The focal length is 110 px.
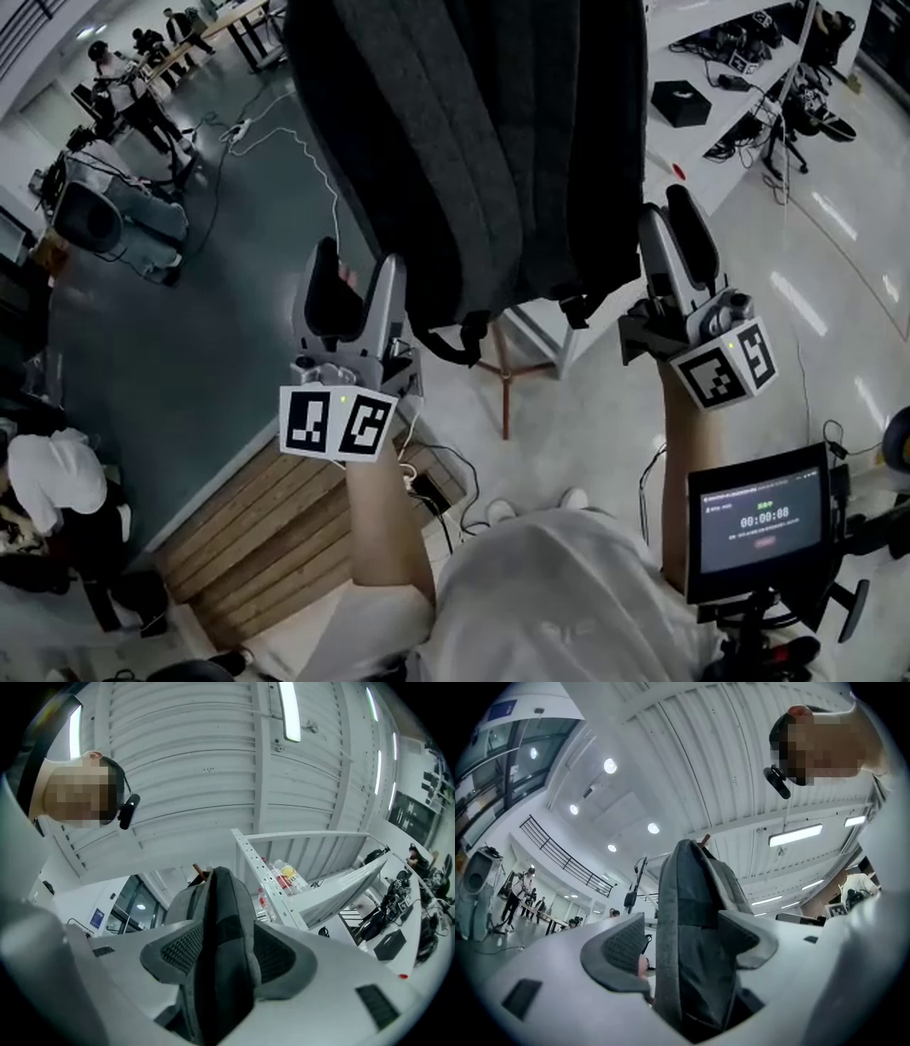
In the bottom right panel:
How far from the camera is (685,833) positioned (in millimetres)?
1822

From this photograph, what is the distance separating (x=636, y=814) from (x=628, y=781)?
1.180 meters

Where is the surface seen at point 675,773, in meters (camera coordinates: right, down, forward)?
(-0.090, -1.126, 1.103)

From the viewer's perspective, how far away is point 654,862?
84.6cm

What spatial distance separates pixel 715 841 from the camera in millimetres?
1941

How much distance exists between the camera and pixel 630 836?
251.5cm

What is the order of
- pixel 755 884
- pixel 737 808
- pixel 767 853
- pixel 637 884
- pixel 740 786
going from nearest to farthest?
pixel 637 884 → pixel 740 786 → pixel 737 808 → pixel 767 853 → pixel 755 884

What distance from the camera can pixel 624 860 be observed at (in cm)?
326.0

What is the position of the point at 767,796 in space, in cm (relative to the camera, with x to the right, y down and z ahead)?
(126.6, -99.6, 119.4)

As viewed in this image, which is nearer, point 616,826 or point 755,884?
point 616,826

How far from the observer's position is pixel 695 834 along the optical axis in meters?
1.760

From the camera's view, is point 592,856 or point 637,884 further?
point 592,856

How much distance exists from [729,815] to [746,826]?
32.5 centimetres

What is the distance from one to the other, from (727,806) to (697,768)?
678mm

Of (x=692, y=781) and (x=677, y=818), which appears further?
(x=677, y=818)

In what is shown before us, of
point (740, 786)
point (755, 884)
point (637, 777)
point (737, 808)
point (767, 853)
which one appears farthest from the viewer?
point (755, 884)

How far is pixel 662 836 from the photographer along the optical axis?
1.599m

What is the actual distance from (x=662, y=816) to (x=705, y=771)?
79.6 cm

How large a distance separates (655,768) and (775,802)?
1.809 meters

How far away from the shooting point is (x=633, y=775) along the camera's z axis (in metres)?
0.915

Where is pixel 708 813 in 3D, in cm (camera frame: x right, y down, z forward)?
(38.8, -77.1, 152.6)

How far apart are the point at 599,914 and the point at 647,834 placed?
172.37 inches

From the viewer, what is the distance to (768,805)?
1.285 meters
